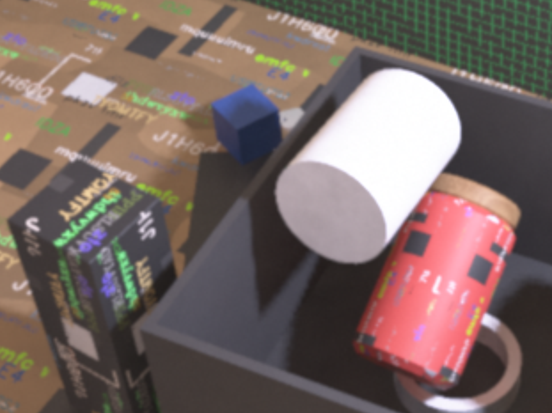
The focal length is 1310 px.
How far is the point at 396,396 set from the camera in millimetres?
975

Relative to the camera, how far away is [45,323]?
930 millimetres

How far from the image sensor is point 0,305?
3.536 feet

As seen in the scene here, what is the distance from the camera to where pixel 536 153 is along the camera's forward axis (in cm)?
97.1

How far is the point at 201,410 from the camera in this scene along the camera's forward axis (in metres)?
0.861

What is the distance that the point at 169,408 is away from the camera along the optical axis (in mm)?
881

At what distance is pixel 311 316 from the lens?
3.399ft

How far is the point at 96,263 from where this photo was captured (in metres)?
0.831
